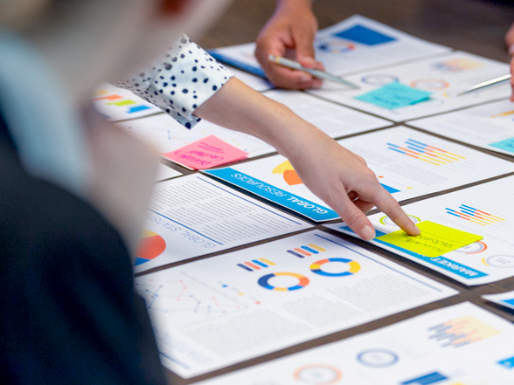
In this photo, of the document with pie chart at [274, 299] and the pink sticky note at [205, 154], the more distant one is the pink sticky note.
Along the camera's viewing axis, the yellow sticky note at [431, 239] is 1.086 meters out.
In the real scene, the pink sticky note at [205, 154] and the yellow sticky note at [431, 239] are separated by 0.295 meters, point to point.
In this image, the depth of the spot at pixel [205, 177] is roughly 1.218 meters.
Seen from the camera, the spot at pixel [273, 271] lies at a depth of 1.024 meters.
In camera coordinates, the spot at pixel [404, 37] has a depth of 1.750 meters.
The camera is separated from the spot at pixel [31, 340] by 0.651 meters.
